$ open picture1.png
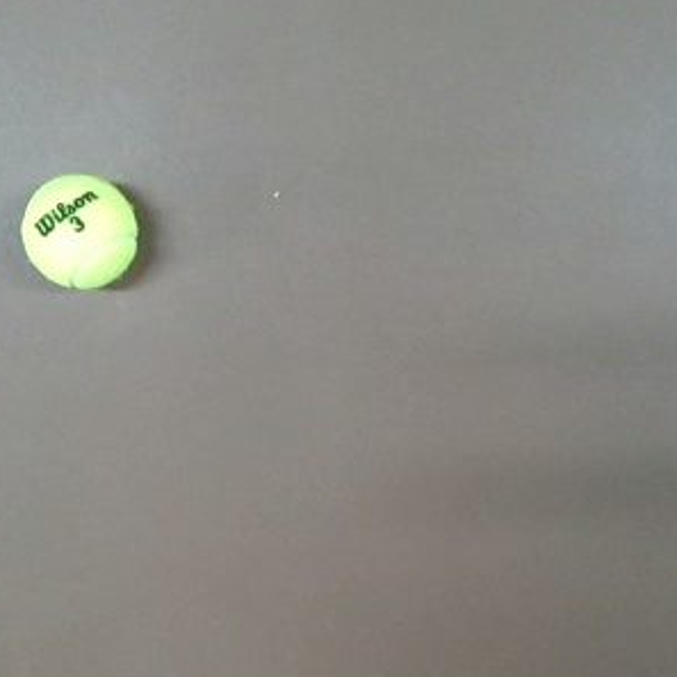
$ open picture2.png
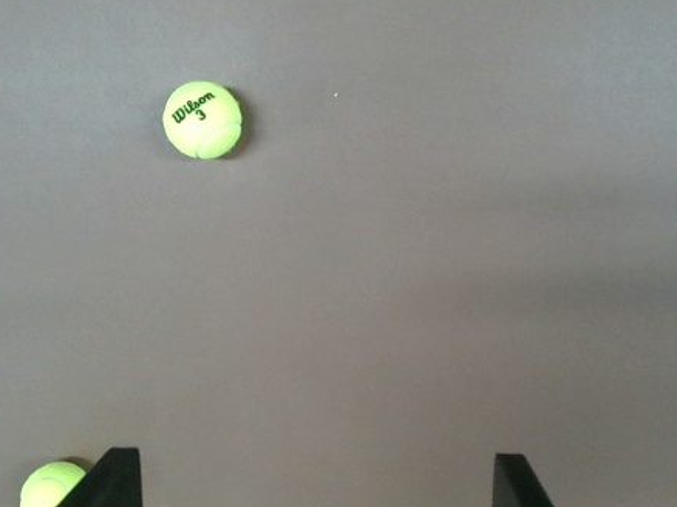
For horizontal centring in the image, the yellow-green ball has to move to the right.
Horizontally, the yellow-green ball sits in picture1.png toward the left.
